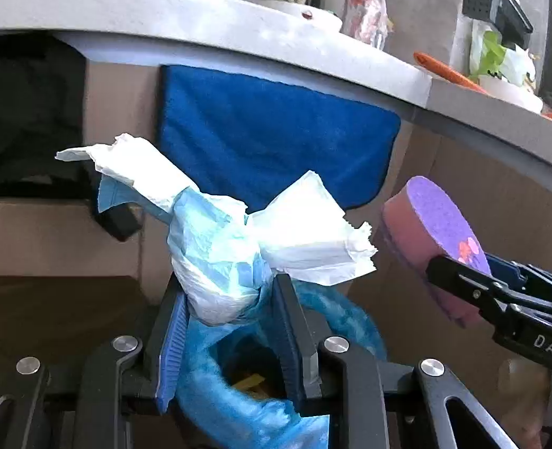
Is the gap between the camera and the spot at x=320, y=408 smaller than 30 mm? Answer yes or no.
No
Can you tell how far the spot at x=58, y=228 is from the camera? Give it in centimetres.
The camera sees the spot at x=58, y=228 at a depth of 30.9 cm.
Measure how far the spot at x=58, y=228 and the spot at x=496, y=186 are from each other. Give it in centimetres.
Straight-line distance, the spot at x=58, y=228 to the spot at x=496, y=186: 57.1 cm.
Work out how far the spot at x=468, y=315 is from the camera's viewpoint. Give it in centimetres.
The spot at x=468, y=315 appears at a camera distance of 18.0 cm.
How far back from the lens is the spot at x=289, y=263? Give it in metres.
The range from the camera to the spot at x=289, y=263 is 0.129 m.
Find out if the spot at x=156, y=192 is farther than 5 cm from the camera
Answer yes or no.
Yes
